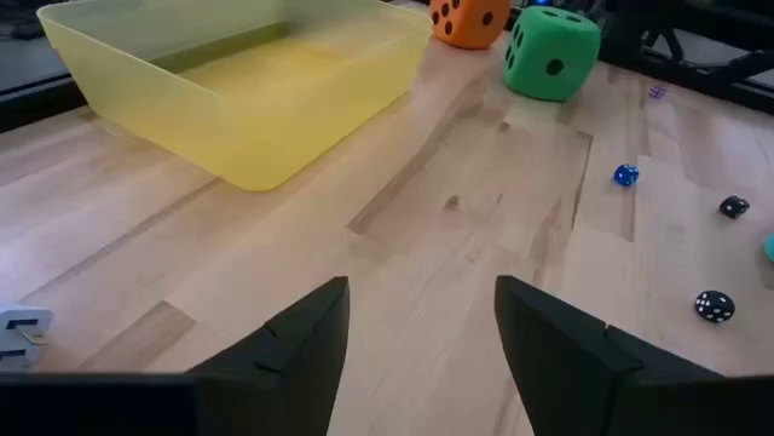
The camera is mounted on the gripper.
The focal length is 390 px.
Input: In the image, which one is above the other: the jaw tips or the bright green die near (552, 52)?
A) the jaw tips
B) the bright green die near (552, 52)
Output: B
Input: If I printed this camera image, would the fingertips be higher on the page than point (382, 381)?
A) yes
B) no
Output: A
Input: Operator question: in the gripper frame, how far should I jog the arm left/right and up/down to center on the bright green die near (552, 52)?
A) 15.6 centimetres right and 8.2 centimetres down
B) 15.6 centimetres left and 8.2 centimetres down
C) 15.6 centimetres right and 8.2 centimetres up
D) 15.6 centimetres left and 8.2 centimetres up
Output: C
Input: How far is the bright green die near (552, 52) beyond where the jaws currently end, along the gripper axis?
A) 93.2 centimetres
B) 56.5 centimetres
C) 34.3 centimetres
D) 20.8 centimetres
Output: C
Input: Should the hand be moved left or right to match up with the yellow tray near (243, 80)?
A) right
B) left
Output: B
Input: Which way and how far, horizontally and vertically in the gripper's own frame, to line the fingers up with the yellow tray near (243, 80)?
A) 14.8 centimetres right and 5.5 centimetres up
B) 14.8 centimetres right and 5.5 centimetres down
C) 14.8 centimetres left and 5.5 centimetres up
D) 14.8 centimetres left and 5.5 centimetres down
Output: C
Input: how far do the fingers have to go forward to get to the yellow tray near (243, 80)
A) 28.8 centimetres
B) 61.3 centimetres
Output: A
